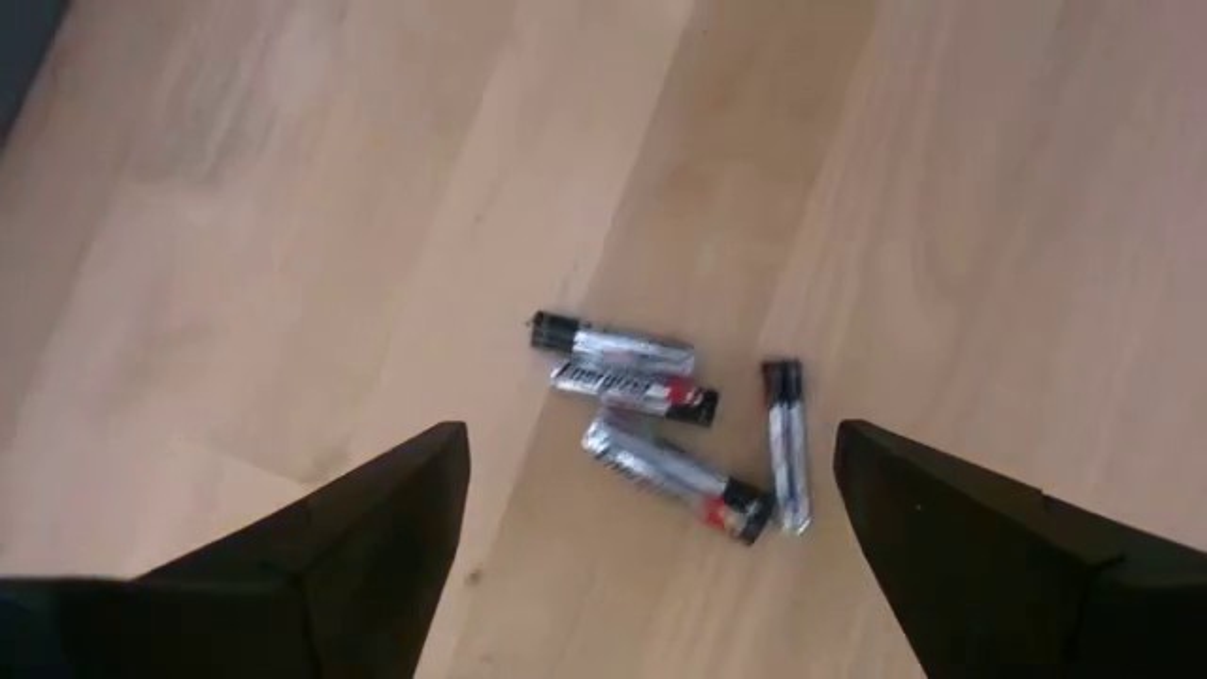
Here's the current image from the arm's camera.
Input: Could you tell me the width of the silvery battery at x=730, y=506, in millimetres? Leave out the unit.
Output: 11
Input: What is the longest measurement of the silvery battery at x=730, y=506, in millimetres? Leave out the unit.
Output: 49
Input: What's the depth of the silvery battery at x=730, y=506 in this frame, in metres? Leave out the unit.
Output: 0.150
